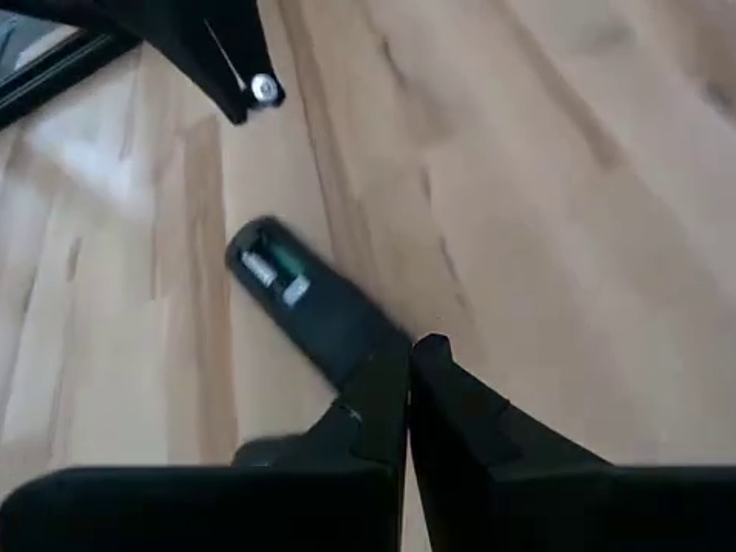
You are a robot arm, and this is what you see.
Q: Please determine how far apart point x=6, y=474 and point x=404, y=114 are. (Unit: millimetres)
A: about 329 mm
Q: Estimate how far from the lens point x=224, y=307 is. (Unit: millimetres)
A: about 290 mm
Q: i need the depth for point x=404, y=114
(Unit: millimetres)
A: about 311 mm
Q: At what distance from the camera does point x=6, y=474 appear in millimetres?
A: about 295 mm
